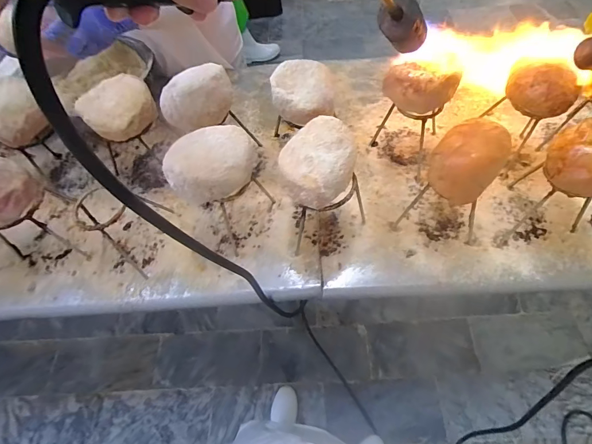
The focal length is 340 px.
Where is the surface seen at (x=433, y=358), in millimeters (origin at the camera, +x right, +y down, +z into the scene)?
(538, 533, 1313)

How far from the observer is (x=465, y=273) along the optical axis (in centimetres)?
65.7

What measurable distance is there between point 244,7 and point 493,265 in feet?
6.628

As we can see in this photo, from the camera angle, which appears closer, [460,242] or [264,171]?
[460,242]

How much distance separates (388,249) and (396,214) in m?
0.088

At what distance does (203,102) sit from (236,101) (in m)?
0.350

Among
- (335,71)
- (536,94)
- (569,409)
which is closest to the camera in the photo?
(536,94)

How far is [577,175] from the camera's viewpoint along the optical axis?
0.504m

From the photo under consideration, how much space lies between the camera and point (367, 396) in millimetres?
1272

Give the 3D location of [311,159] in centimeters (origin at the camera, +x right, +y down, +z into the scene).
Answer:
(2.7, -10.1, 55.6)

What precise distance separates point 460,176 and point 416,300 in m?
0.977

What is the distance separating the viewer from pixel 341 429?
49.03 inches

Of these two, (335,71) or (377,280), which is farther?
(335,71)

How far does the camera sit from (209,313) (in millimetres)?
1489

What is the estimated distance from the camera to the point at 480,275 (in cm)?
65.1

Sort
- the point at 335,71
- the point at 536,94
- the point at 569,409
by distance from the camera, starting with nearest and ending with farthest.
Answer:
1. the point at 536,94
2. the point at 335,71
3. the point at 569,409

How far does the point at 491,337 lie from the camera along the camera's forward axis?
133.9 cm

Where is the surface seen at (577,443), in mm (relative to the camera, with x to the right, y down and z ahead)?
(970, 761, 1128)

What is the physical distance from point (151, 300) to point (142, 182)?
304mm

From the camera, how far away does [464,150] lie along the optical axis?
496 millimetres

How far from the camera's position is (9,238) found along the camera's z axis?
80.8 centimetres

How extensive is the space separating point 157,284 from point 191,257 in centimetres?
8.6
